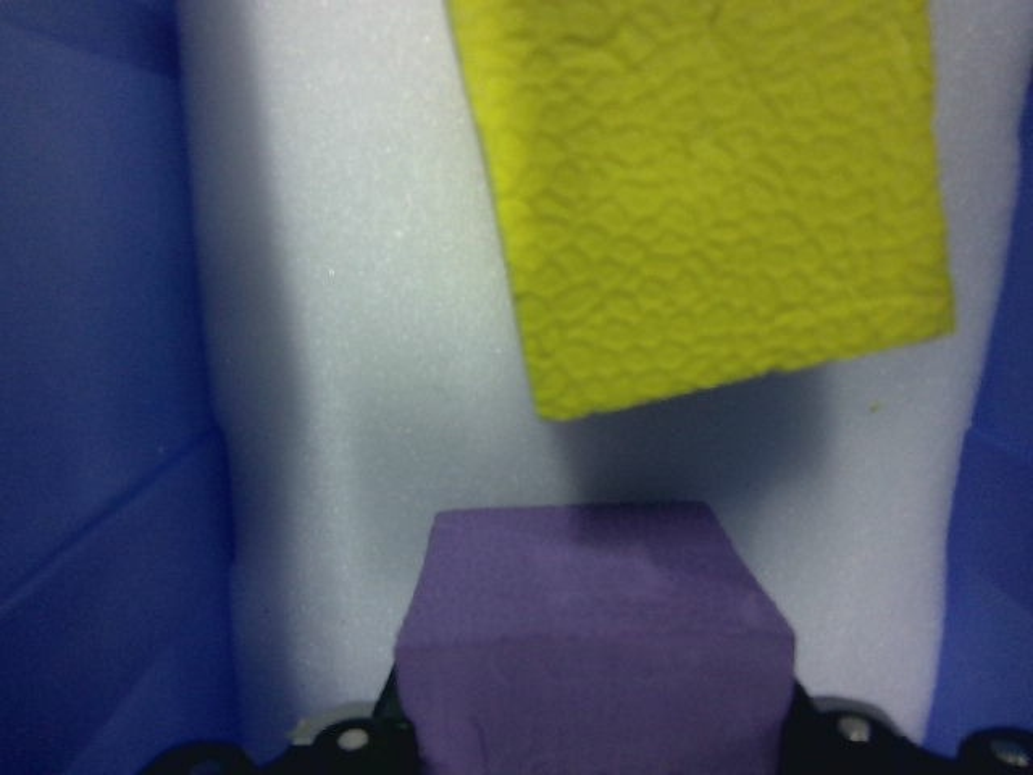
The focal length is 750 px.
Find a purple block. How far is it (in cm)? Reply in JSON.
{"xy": [588, 628], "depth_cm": 11.3}
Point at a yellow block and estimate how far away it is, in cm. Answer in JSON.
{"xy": [709, 196], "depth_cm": 9.7}
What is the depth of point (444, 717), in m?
0.113
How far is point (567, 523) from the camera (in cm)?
15.8
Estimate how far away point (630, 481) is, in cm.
17.1
